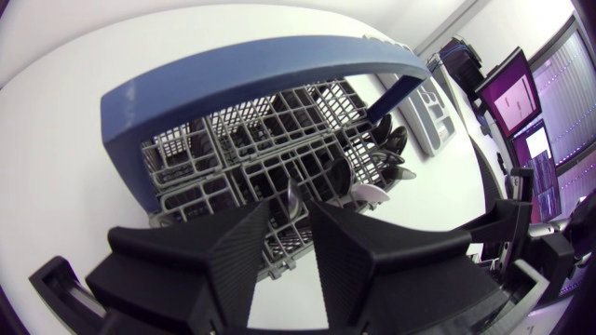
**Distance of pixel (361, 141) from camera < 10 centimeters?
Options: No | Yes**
No

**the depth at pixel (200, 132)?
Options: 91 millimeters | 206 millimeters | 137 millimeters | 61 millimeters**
137 millimeters

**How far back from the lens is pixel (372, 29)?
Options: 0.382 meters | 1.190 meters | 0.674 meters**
0.674 meters

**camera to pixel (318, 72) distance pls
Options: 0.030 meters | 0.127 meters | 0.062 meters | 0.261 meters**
0.062 meters

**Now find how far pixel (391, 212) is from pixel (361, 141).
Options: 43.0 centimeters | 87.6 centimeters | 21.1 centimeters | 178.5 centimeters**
21.1 centimeters

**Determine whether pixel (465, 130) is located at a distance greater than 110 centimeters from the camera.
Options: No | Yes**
No

